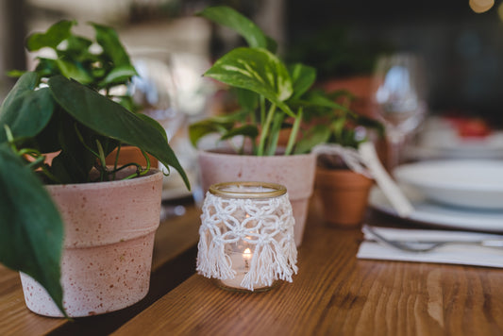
Please report the distance between the lens and the pink speckled plant pot @ (102, 245).
0.521 meters.
is the wine glass @ (399, 98) nearer to camera compared to the surface at (257, 276)
Yes or no?
No.
What's the z-distance of the macrame candle holder @ (247, 236) from the camera?
0.549 meters.
Tell me the distance from the camera to the surface at (80, 265).
0.520 meters.
